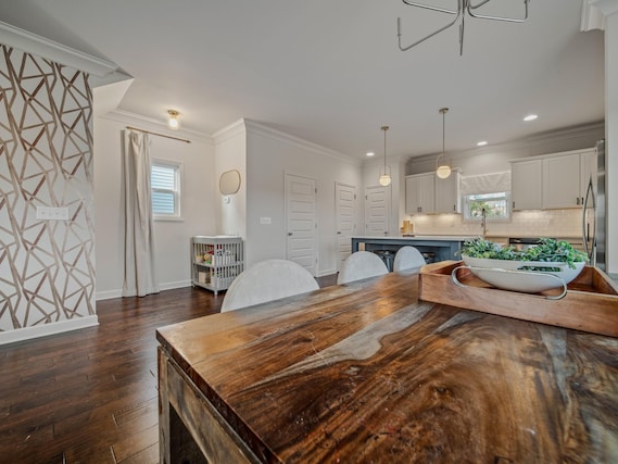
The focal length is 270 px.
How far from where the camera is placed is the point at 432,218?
19.6 ft

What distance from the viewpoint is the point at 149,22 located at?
2.22m

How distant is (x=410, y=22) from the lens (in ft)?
7.24

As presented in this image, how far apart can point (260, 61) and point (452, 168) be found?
4519mm

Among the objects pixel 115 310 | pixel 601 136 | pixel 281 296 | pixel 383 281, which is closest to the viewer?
pixel 281 296

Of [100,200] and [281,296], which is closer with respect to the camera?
[281,296]

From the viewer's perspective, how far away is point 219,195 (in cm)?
479

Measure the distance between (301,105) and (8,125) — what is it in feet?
9.60

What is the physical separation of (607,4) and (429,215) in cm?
454

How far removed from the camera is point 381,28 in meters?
2.26

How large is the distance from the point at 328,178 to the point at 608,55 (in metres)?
4.19

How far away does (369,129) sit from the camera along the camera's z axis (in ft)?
14.8

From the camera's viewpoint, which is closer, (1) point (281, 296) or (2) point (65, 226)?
(1) point (281, 296)

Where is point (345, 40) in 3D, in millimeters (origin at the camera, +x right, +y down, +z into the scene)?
(338, -1725, 2407)

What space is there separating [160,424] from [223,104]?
3.75 meters

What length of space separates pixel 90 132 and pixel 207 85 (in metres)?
1.32

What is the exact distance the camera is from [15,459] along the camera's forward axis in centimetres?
120

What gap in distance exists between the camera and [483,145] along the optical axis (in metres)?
5.23

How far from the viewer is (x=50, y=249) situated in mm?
2559

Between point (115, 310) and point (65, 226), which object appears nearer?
point (65, 226)

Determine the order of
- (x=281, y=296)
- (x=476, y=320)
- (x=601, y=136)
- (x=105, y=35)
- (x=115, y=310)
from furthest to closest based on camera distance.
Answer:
(x=601, y=136) → (x=115, y=310) → (x=105, y=35) → (x=281, y=296) → (x=476, y=320)

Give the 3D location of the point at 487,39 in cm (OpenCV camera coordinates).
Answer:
(160, -172, 236)

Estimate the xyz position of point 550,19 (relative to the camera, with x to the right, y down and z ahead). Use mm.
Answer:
(1961, -1727, 2124)
